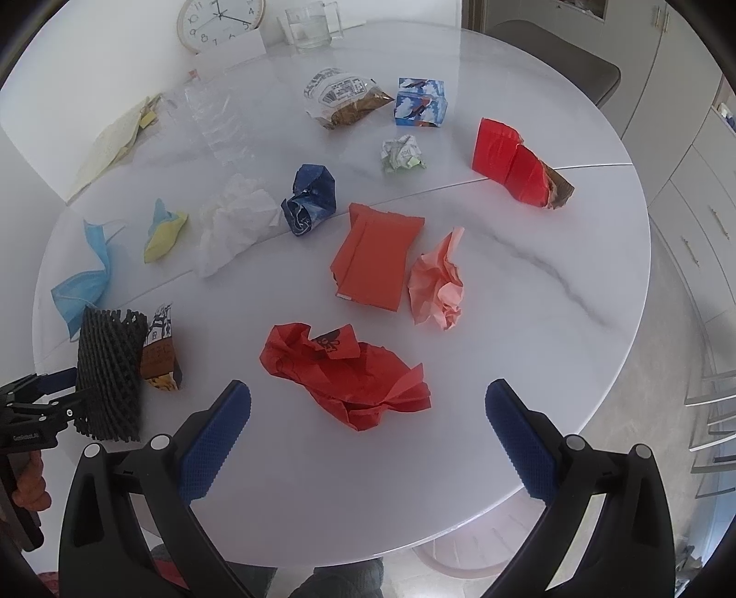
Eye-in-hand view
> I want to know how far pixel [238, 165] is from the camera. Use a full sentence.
The estimated depth of pixel [238, 165] from the camera is 265 mm.
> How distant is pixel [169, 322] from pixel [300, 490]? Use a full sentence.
A straight line from pixel [300, 490] to pixel [169, 322] would be 147 mm long.
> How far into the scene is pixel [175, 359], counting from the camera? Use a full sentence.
Pixel [175, 359] appears at a camera distance of 165 mm.
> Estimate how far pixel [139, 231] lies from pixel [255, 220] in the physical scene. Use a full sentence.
In the real scene, pixel [255, 220] and pixel [139, 231] are separated by 197 mm, point to point.
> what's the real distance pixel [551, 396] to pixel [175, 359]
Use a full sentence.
Measured in 3D, the distance from pixel [551, 396] to pixel [175, 359] is 257 mm.
